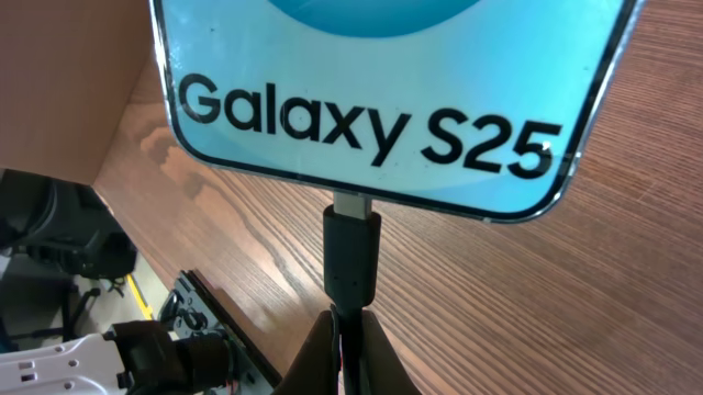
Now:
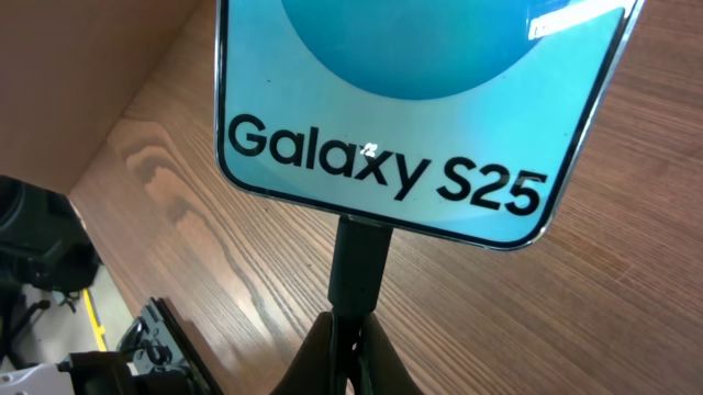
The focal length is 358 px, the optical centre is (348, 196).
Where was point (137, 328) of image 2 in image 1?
[173, 299]
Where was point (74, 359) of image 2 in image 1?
[116, 328]
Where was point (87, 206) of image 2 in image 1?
[111, 194]
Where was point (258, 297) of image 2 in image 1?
[280, 259]
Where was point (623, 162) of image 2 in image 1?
[641, 74]
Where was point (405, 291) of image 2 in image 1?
[421, 236]
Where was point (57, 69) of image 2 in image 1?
[58, 62]
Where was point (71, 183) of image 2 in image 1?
[94, 174]
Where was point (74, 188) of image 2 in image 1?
[97, 178]
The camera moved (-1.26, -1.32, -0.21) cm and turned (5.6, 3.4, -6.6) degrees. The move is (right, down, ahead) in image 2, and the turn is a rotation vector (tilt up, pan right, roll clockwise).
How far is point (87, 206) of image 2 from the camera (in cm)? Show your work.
In image 1: (111, 194)
Lens distortion: small
Corrected for the turn = (111, 194) rotated by (-5.6, -3.4, 6.6) degrees = (79, 200)
Disparity in x = 79 − 87 = -8 px, too small to triangulate
Estimated depth ≈ 66.8 cm
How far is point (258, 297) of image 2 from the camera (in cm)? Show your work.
In image 1: (280, 259)
Lens distortion: small
Corrected for the turn = (280, 259) rotated by (-5.6, -3.4, 6.6) degrees = (247, 287)
Disparity in x = 247 − 258 = -11 px
Pixels from centre = 247 − 348 = -101 px
Depth = (focal length × move right − pixels from centre × move ahead) / disparity = (358 × (-1.26) − (-101) × (-0.21)) / (-11) = (-451.08 − 21.21) / (-11) = -472.29 / (-11) = 42.9 cm
